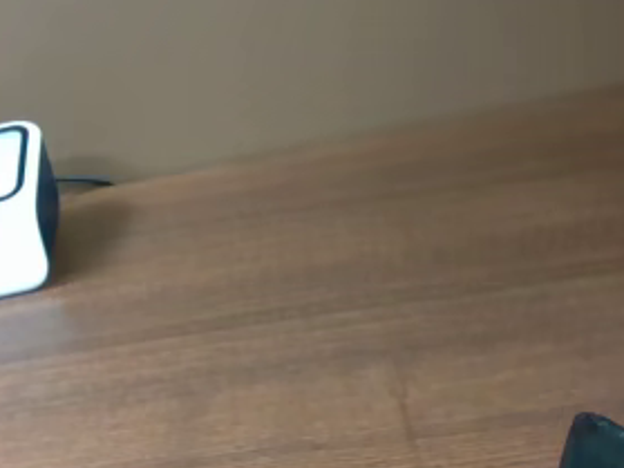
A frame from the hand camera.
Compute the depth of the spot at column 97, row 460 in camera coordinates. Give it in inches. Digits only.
13.9
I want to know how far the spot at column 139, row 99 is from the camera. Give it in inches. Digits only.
23.3
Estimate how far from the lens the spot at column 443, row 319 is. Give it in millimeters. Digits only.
410
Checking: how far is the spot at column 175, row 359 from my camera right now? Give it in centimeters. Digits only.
41.1
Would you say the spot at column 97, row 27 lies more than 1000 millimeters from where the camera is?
no
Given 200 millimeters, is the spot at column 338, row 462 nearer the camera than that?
no
